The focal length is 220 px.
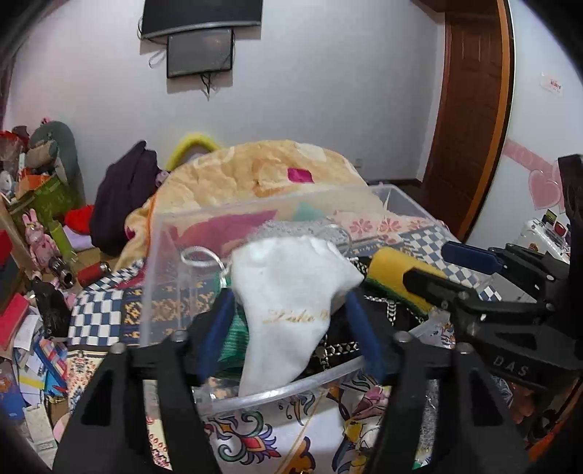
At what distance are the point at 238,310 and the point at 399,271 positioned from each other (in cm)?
12.0

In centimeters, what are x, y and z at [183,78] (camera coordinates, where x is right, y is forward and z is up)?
(-65.7, 98.6, 94.9)

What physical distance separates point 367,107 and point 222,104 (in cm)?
109.9

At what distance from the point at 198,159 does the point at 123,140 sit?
90.8 centimetres

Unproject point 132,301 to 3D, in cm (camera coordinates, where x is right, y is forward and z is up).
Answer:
(-16.8, 18.4, -6.9)

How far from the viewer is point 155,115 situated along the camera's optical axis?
1.056 metres

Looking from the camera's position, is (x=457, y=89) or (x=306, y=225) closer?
(x=306, y=225)

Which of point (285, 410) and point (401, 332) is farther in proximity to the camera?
point (285, 410)

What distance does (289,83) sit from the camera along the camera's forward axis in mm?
1235

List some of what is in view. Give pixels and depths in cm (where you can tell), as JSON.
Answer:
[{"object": "white sock", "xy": [287, 287], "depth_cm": 12.8}, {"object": "yellow sponge", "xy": [396, 274], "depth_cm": 15.7}, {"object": "wooden door", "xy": [473, 109]}, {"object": "clear plastic bin", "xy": [153, 255]}]

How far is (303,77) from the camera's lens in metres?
1.233

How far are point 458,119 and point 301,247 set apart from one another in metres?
2.257

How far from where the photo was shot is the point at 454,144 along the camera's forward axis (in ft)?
5.161

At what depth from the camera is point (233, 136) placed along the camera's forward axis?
1340mm

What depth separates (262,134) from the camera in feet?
4.602

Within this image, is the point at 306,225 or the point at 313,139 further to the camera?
the point at 313,139

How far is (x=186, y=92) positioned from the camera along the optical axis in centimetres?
105.4

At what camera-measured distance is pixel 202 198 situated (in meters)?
0.617
